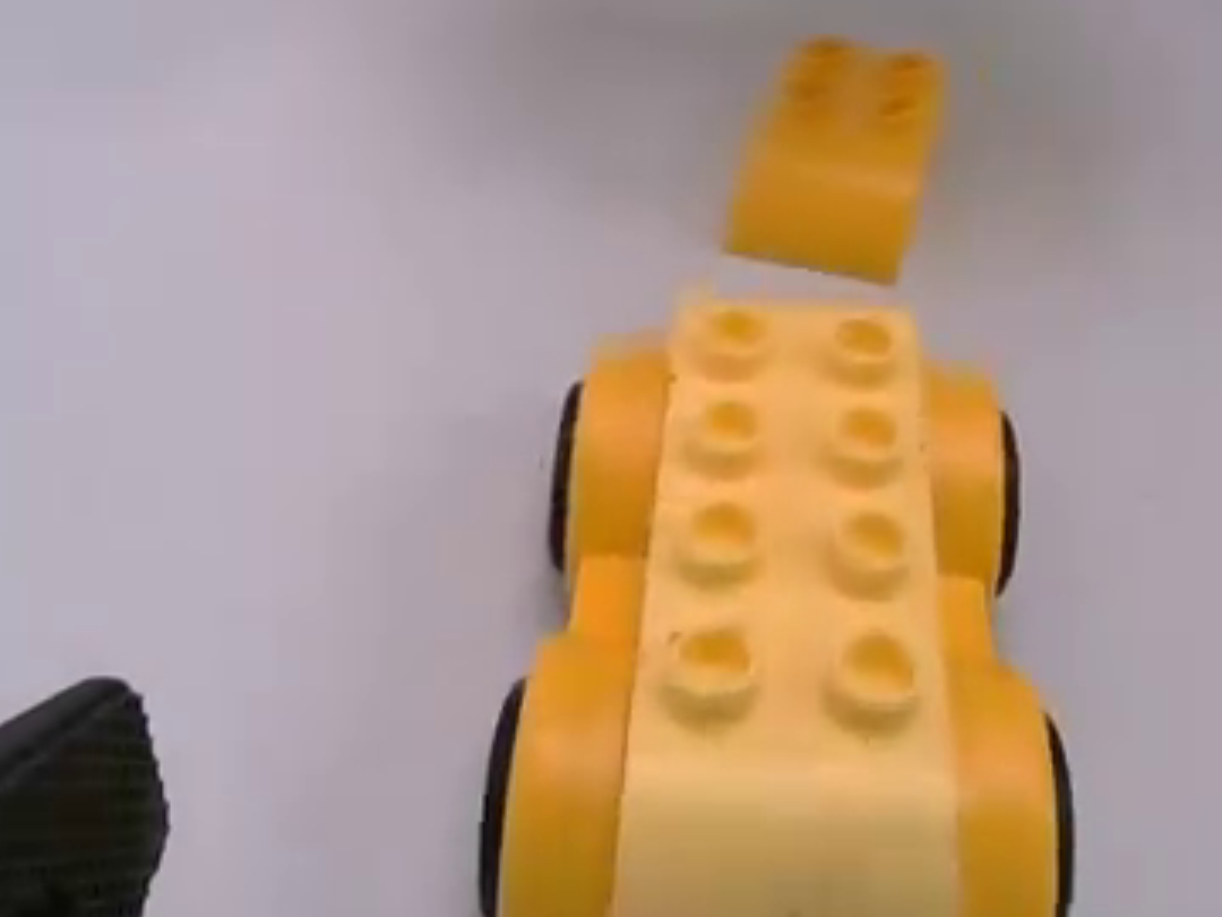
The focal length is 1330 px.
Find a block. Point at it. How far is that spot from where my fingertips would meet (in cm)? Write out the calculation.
Where the fingertips would meet: at (796, 745), depth ≈ 9.5 cm
Block: at (840, 151), depth ≈ 24.4 cm
Ahead = object depth - fingertip depth = 24.4 - 9.5 = 14.9 cm
Right of the fingertips ≈ 0.9 cm
Down from the fingertips ≈ -5.5 cm
Total distance = √(ahead² + right² + down²) = √(14.9² + 0.9² + (-5.5)²) = 15.9 cm
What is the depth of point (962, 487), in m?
0.168
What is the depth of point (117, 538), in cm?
18.8
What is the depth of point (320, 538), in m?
0.191
